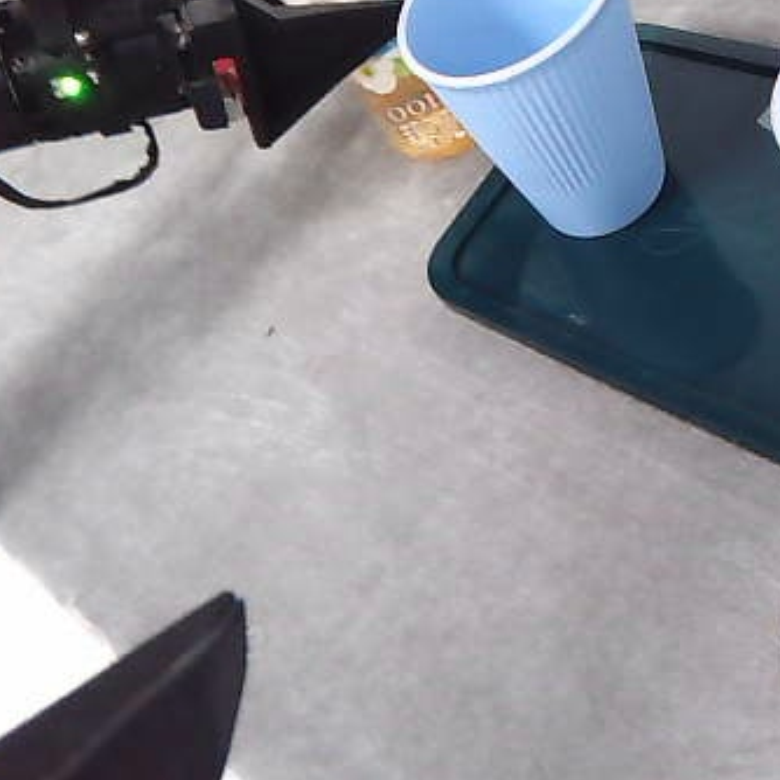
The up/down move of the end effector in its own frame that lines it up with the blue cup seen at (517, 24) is 4.9 cm up.
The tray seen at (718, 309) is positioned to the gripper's right.
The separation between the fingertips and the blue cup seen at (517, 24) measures 33.1 cm.
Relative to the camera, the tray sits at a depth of 39.8 cm.
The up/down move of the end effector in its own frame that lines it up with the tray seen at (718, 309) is 5.0 cm down.
